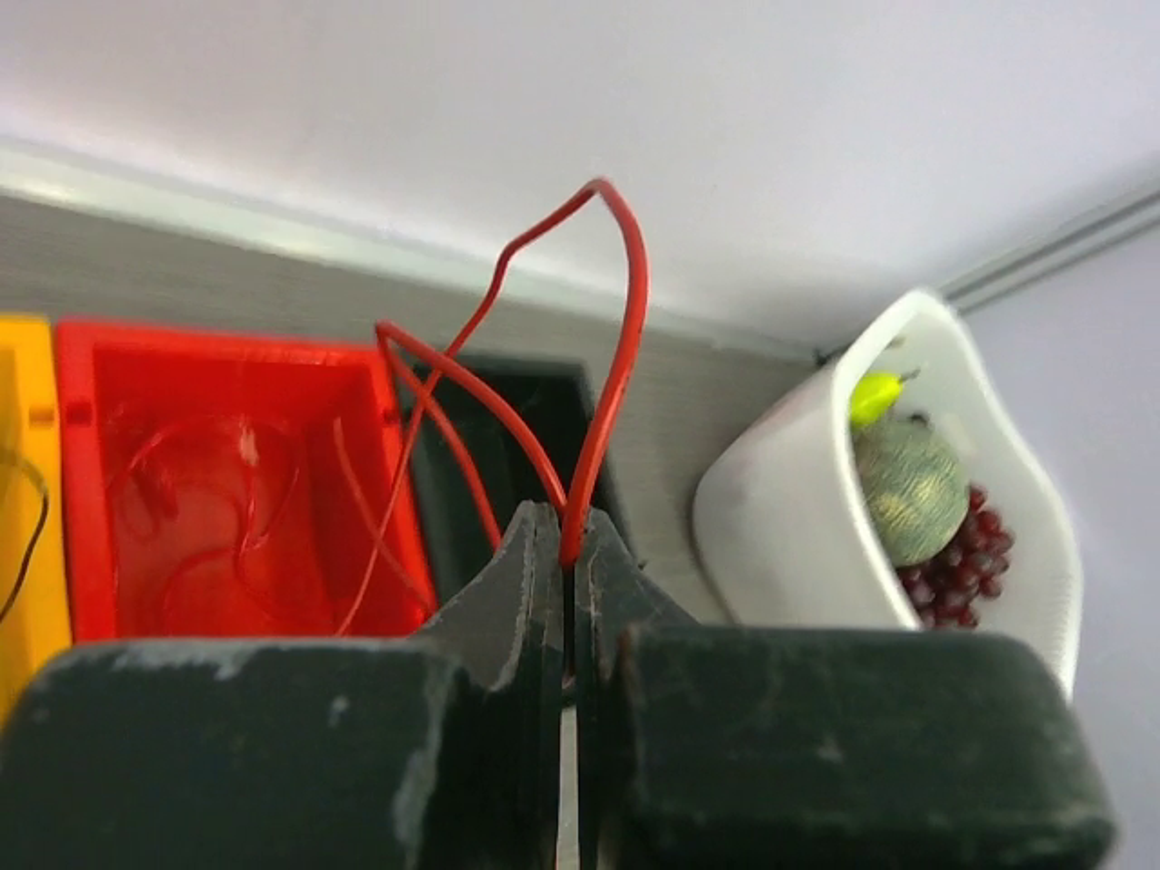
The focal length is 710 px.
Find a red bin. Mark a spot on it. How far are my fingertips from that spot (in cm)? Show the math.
Where the fingertips would meet: pixel (565, 526), depth ≈ 14.9 cm
Red bin: pixel (200, 345), depth ≈ 26.2 cm
Ahead = object depth - fingertip depth = 26.2 - 14.9 = 11.3 cm
Right of the fingertips ≈ -13.8 cm
Down from the fingertips ≈ -5.3 cm
Distance = √(ahead² + right² + down²) = √(11.3² + (-13.8)² + (-5.3)²) = 18.6 cm
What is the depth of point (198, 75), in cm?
31.6
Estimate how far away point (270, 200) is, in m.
0.396
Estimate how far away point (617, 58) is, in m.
0.355
